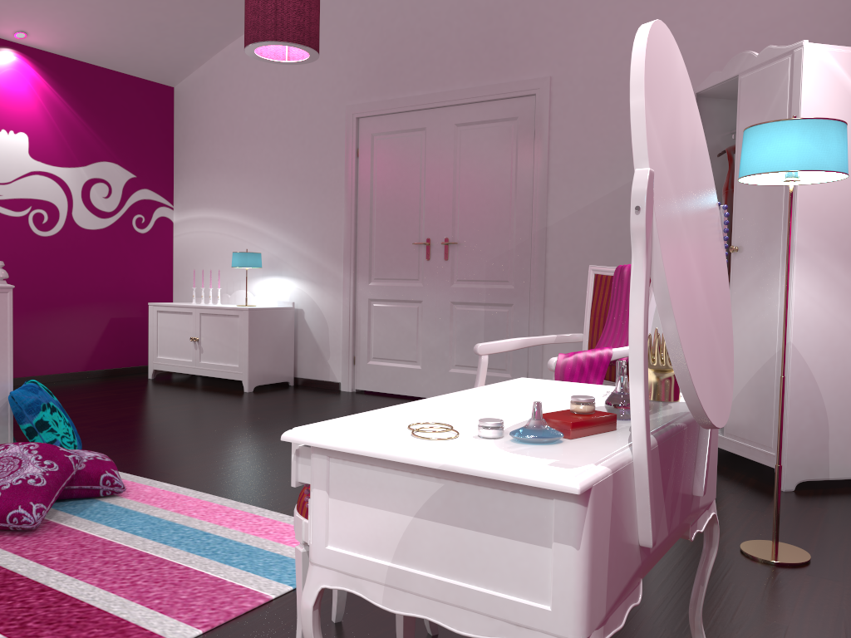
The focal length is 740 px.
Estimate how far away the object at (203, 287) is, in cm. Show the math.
Opposite edges: (204, 269), (204, 305)
Real span ≈ 28.6 cm
Span in pixels = 305 - 269 = 36 px
Distance from the camera = focal length × real span / span in pixels = 740 × 28.6 / 36 = 587.9 cm
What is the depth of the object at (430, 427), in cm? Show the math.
Opposite edges: (407, 427), (453, 427)
Real span ≈ 7.2 cm
Span in pixels = 453 - 407 = 46 px
Distance from the camera = focal length × real span / span in pixels = 740 × 7.2 / 46 = 115.8 cm
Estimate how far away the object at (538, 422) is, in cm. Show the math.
Opposite edges: (534, 401), (560, 439)
Real span ≈ 6.8 cm
Span in pixels = √((560 - 534)² + (439 - 401)²) = 46 px
Distance from the camera = focal length × real span / span in pixels = 740 × 6.8 / 46 = 109.4 cm
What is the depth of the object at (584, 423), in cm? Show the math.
Opposite edges: (544, 419), (616, 419)
Real span ≈ 11.5 cm
Span in pixels = 616 - 544 = 72 px
Distance from the camera = focal length × real span / span in pixels = 740 × 11.5 / 72 = 118.2 cm
